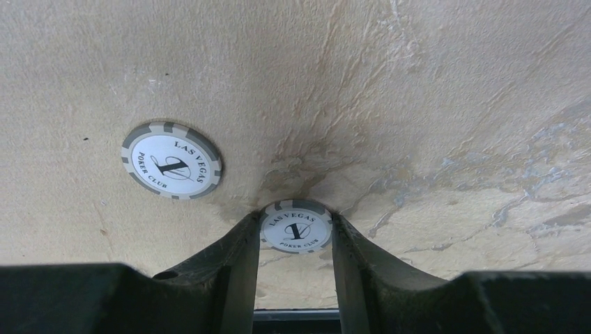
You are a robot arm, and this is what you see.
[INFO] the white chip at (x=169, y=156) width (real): 39 millimetres
